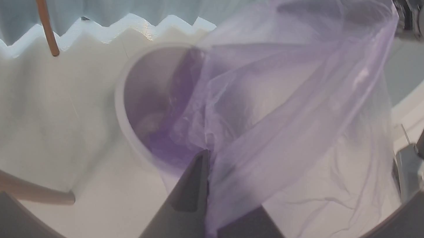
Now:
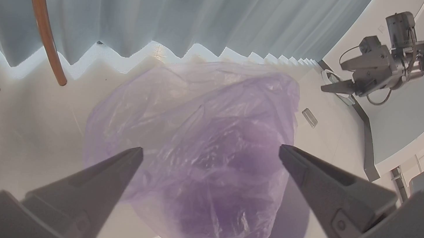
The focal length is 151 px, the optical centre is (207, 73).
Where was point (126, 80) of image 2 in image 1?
[107, 46]
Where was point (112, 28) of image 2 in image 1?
[93, 3]
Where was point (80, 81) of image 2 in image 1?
[69, 52]
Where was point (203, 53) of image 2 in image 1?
[179, 24]
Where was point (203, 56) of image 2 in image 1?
[179, 26]
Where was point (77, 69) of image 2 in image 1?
[65, 42]
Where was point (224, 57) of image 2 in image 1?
[198, 26]
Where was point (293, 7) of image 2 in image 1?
out of view
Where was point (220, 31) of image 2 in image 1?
[192, 1]
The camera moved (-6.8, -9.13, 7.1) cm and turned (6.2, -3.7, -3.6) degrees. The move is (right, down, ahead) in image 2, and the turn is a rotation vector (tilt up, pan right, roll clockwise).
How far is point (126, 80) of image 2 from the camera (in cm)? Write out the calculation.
Same point in image 1: (107, 46)
Lens distortion: too large to triangulate
Depth ~ 47.7 cm
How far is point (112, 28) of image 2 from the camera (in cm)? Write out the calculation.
Same point in image 1: (93, 3)
Lens distortion: too large to triangulate
Depth ~ 42.5 cm
